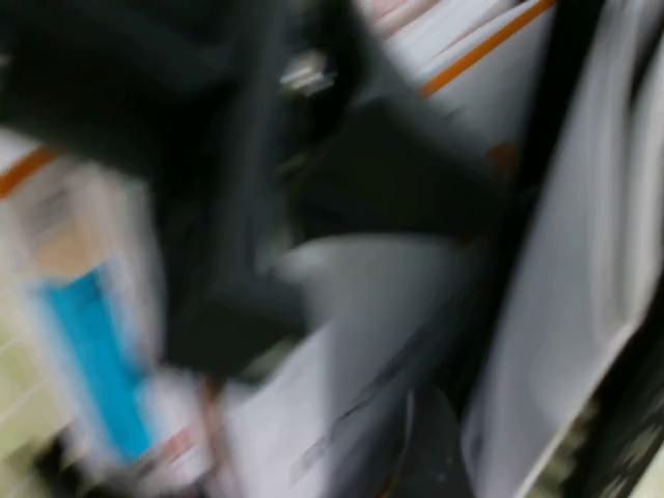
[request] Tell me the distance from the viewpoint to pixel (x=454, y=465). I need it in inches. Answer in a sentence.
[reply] Relative to the camera, pixel (x=454, y=465) sits at a depth of 3.3 inches.
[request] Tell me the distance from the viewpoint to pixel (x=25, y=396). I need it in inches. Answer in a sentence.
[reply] Relative to the camera, pixel (x=25, y=396) sits at a depth of 16.3 inches.
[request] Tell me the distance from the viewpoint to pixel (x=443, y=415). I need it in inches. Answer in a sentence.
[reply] Relative to the camera, pixel (x=443, y=415) sits at a depth of 3.9 inches.
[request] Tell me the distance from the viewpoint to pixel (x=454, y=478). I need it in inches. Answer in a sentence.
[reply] Relative to the camera, pixel (x=454, y=478) sits at a depth of 3.2 inches.
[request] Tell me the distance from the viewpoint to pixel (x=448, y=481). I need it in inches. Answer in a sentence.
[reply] Relative to the camera, pixel (x=448, y=481) sits at a depth of 3.1 inches.
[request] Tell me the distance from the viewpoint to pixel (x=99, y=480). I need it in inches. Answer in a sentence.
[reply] Relative to the camera, pixel (x=99, y=480) sits at a depth of 11.7 inches.
